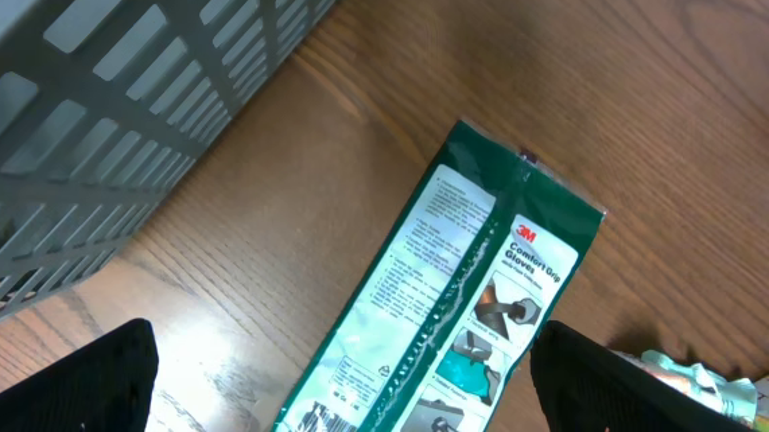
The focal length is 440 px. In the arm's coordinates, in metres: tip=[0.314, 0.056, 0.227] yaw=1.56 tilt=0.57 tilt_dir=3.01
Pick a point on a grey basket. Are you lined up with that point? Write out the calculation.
Grey basket: pixel (66, 121)
Spot straight below the gripper: (314, 270)
Error right in the image ≈ -0.077 m
Error up in the image ≈ 0.056 m
Image right, in the arm's axes = (cos(yaw), sin(yaw)) = (cos(1.56), sin(1.56)) = (0.011, 1.000)
Image up, in the arm's axes = (-sin(yaw), cos(yaw)) = (-1.000, 0.011)
Move = error right · image right + error up · image up = -0.077 · (0.011, 1.000) + 0.056 · (-1.000, 0.011) = (-0.057, -0.076) m
Target = tip + move = (0.314, 0.056) + (-0.057, -0.076) = (0.257, -0.020) m
Length of the move = √((-0.057)² + (-0.076)²) = 0.095 m
Lined up (within 0.02 m)? 0.095 ≥ 0.02, so no
